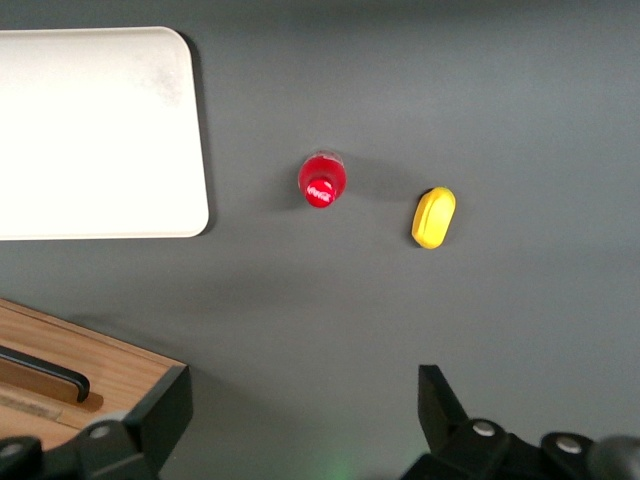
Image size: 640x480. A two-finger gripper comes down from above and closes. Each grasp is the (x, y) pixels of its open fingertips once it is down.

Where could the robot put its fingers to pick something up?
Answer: [[398, 218], [460, 217]]

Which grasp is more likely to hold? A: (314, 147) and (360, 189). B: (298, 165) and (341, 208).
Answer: B

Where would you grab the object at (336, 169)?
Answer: [[296, 175], [346, 182]]

